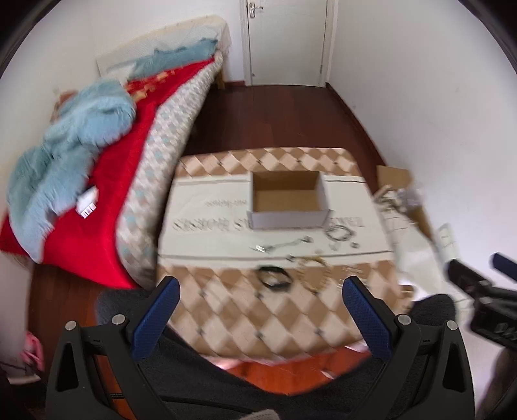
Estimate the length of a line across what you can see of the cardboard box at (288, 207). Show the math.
Actual size: about 14.0 cm
Edge pixels: (287, 171), (289, 228)
Size in pixels = sqrt((289 - 287)^2 + (228 - 171)^2) = 57 px
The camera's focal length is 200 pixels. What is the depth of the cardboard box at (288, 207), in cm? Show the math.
Distance from the camera = focal length * actual size / size in pixels = 200 * 14.0 / 57 = 49.1 cm
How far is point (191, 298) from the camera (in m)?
0.378
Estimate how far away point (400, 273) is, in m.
0.633
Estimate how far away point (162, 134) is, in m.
0.661
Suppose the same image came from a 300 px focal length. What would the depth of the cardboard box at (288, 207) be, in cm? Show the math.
Distance from the camera = focal length * actual size / size in pixels = 300 * 14.0 / 57 = 73.7 cm
